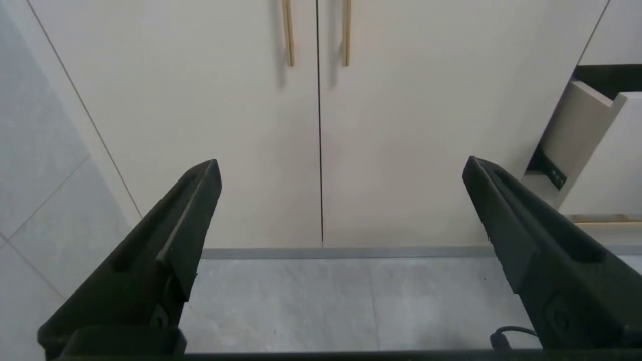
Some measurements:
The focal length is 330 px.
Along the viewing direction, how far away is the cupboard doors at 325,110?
56.4 centimetres from the camera.

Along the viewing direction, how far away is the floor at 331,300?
80.4 centimetres from the camera.

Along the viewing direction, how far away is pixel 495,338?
71.8 centimetres from the camera.

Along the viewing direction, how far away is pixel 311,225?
74.8 centimetres from the camera.

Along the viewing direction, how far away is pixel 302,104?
55.7 centimetres from the camera.

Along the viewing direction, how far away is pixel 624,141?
48.3 centimetres from the camera.

